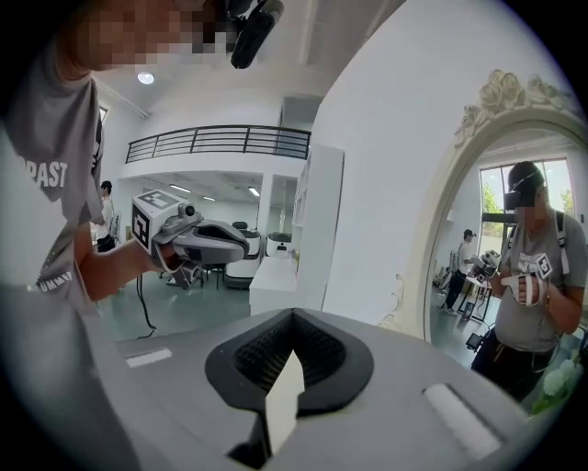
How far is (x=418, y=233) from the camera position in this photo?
316mm

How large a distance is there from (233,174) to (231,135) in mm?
1091

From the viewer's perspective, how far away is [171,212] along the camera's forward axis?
0.163 meters

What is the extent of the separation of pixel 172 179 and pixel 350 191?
5.878m

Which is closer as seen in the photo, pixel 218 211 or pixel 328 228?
pixel 328 228

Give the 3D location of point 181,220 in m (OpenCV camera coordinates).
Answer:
(-0.166, -0.023, 0.171)

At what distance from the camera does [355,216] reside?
2.450ft

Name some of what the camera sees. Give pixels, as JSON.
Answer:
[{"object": "mirror", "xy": [514, 266]}]

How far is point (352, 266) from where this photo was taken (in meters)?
0.704

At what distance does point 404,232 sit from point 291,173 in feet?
10.165

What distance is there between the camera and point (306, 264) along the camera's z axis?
3.715 ft

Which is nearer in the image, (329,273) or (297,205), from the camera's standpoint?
(329,273)

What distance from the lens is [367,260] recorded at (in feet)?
1.852

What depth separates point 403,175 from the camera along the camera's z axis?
0.376 metres

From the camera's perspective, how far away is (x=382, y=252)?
46.2cm

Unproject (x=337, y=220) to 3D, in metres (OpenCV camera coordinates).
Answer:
(0.345, -0.123, 1.081)

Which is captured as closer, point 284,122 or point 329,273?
point 329,273

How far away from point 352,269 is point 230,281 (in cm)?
243.8
